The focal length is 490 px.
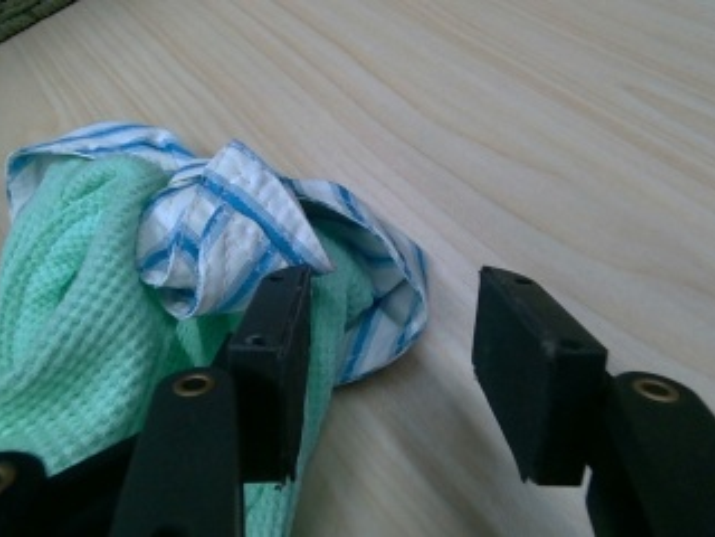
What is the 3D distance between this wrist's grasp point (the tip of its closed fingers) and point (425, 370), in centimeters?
3.3

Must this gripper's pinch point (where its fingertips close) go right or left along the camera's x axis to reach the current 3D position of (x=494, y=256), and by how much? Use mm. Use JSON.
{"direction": "right", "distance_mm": 36}

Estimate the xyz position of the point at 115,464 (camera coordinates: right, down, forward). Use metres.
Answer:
(-0.031, 0.025, 0.061)

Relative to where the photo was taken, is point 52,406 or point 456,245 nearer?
point 52,406

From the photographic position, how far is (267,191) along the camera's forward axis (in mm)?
103

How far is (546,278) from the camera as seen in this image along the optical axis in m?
0.144

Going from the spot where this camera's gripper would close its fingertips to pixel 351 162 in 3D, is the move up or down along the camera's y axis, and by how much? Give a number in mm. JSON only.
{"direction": "up", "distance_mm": 46}

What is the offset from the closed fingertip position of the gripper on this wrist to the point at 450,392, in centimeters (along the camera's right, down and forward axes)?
(1.9, 2.5, 2.0)

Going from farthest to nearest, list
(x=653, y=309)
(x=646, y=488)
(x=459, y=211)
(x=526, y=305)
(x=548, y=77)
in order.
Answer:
1. (x=548, y=77)
2. (x=459, y=211)
3. (x=653, y=309)
4. (x=526, y=305)
5. (x=646, y=488)

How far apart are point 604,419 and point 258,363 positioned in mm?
49

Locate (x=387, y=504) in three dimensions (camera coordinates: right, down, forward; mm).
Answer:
(8, 59, 121)

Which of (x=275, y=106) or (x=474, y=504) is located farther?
(x=275, y=106)

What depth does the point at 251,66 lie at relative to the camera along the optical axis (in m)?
0.204

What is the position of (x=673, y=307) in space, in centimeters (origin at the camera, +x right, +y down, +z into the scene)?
(8.7, 1.1, 13.5)

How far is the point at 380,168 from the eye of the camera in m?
0.170

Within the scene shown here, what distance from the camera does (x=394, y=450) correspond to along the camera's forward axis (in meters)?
0.127

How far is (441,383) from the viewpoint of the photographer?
13.3cm

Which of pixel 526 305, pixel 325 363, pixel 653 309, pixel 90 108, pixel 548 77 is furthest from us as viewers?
pixel 90 108

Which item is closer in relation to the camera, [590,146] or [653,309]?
[653,309]

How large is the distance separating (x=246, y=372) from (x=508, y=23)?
187mm

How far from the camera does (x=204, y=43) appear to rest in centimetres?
21.6

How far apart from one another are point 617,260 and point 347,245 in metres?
0.079

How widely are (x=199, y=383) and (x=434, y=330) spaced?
0.278ft

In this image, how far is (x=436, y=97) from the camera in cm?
18.2

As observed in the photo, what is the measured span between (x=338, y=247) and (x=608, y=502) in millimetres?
88

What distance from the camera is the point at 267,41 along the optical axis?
0.211 meters

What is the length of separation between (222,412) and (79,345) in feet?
0.168
